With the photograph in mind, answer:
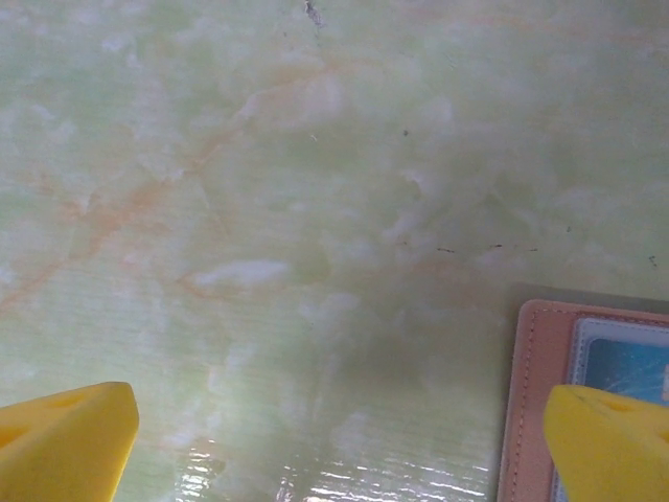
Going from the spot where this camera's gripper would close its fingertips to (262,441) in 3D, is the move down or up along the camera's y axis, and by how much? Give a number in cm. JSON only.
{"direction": "down", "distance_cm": 3.2}

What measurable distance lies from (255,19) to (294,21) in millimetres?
13

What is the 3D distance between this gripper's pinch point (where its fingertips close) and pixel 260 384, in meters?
0.047

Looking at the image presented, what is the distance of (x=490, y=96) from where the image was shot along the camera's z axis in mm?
134

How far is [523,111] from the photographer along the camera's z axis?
13.4cm

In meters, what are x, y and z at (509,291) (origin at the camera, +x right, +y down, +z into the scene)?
(0.057, 0.013, 0.132)

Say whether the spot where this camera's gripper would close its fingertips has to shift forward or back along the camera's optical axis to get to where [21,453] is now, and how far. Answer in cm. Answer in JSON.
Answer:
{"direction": "back", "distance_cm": 3.2}

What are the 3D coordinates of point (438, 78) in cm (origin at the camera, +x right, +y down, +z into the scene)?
(3.4, -5.6, 13.5)

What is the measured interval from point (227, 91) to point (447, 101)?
0.073 m

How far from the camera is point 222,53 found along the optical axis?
0.135m

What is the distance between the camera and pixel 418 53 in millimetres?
135

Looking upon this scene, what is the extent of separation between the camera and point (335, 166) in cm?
13.4

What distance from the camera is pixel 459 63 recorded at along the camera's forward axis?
135 mm

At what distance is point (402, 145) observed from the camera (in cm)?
13.4

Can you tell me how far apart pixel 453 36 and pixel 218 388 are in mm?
139

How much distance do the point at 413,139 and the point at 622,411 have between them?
9.3 cm

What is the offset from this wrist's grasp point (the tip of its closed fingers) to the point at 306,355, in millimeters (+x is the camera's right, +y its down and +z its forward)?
(-10, 4, 37)

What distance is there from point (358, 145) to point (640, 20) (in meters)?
0.102

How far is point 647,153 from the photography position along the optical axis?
5.24 inches

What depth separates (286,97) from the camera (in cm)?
13.5

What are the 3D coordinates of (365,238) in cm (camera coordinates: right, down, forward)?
(1.0, -0.4, 13.3)

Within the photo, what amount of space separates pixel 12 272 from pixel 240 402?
8.7 cm
